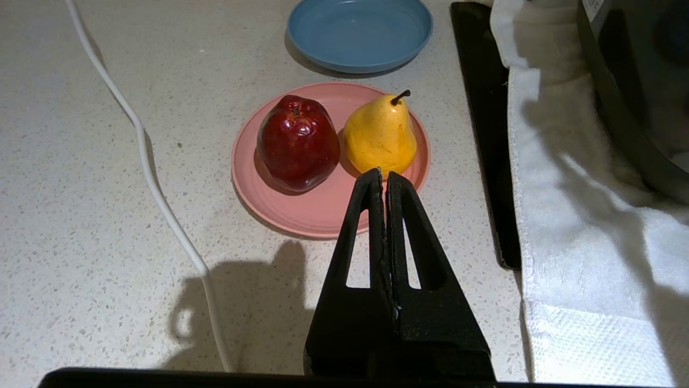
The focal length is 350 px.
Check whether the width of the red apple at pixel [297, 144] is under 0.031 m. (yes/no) No.
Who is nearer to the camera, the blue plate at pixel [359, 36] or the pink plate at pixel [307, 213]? The pink plate, it seems.
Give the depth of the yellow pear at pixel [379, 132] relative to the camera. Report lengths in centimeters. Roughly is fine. Depth: 28 cm.
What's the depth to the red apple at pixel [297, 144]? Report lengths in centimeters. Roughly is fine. Approximately 26 cm.
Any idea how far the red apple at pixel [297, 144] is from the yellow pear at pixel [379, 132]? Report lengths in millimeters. roughly 65 mm
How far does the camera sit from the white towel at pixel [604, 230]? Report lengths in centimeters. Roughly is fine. The white towel at pixel [604, 230] sits about 30 cm away.
